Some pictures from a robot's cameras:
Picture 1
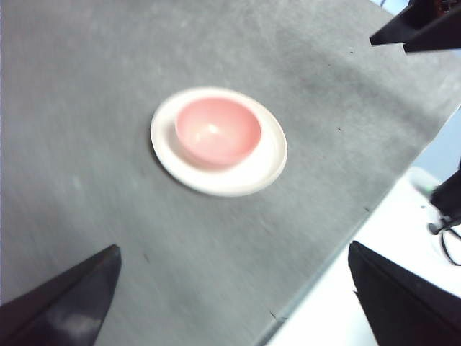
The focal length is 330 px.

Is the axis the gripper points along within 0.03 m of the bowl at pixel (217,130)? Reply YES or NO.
NO
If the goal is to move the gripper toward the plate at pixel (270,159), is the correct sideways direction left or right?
right
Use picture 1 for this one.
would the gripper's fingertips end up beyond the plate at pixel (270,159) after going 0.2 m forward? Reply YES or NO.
NO
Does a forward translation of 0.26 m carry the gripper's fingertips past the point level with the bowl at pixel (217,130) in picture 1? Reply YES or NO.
NO
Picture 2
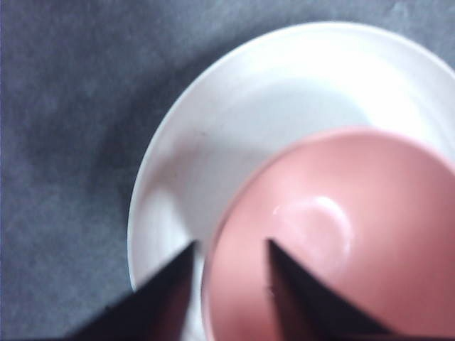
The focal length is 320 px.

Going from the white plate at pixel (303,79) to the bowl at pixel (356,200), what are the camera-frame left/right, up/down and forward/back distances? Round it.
0.03 m right / 0.07 m down / 0.00 m back
